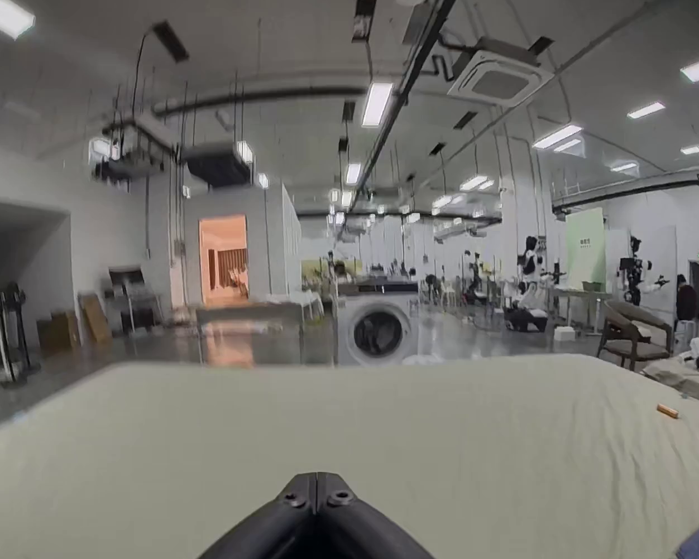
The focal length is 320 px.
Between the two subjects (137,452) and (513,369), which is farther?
(513,369)

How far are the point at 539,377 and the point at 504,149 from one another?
7715 mm

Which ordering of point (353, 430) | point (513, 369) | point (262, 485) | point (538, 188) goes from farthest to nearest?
point (538, 188) > point (513, 369) > point (353, 430) > point (262, 485)

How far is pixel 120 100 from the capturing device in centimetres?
492.8

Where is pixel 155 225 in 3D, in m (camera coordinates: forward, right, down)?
(5.934, -4.086, -1.334)

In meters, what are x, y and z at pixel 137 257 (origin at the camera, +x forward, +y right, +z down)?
(5.830, -4.508, -0.657)

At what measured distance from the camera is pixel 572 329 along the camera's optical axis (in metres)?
3.956

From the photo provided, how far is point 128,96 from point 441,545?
308.77 inches

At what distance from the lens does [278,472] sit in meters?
0.434

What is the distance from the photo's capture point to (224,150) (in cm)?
539.2

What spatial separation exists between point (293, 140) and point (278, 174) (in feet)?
3.693

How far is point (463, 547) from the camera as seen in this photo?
0.271 meters

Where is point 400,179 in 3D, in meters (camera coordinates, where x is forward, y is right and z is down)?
(9.287, 1.555, -3.020)

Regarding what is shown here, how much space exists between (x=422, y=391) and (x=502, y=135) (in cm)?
807.9

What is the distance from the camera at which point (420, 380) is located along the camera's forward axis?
91.2 cm

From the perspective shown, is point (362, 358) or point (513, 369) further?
point (362, 358)

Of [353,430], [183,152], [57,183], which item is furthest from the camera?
[183,152]

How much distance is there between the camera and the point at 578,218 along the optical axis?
16.076ft

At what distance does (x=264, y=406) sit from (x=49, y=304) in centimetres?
576.2

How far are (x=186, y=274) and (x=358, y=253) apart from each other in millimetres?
4325

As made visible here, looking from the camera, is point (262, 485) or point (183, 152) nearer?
point (262, 485)

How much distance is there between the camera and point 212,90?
18.460ft

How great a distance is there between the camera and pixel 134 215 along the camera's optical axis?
19.058ft
